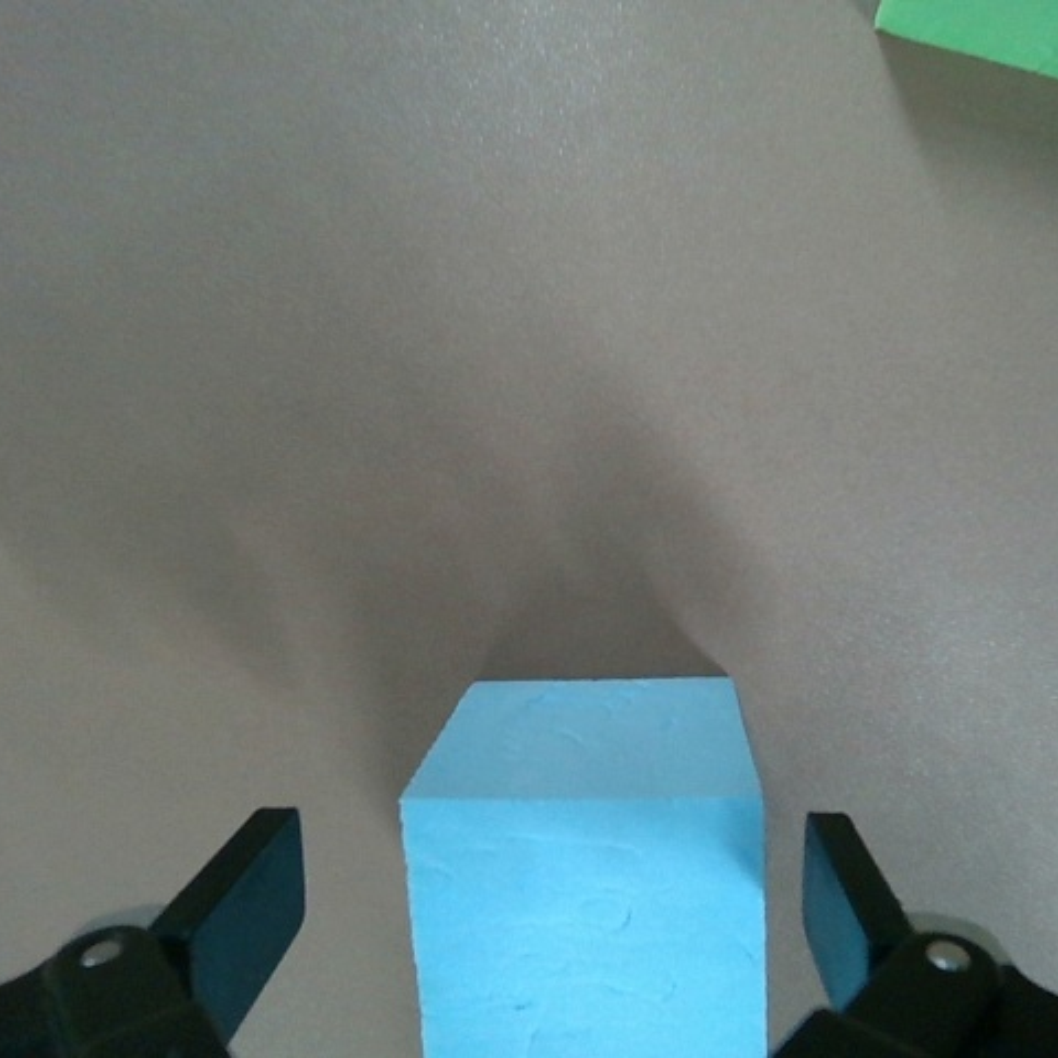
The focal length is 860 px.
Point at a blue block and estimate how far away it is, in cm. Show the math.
Pixel: (587, 836)
Edges: (409, 871), (764, 867)
Size in pixels = sqrt((764 - 409)^2 + (871 - 867)^2) = 355 px
True size: about 6.0 cm
Distance = focal length * true size / size in pixels = 860 * 6.0 / 355 = 14.5 cm
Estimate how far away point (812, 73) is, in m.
0.174
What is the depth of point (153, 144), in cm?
18.5
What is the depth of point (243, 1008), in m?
0.127
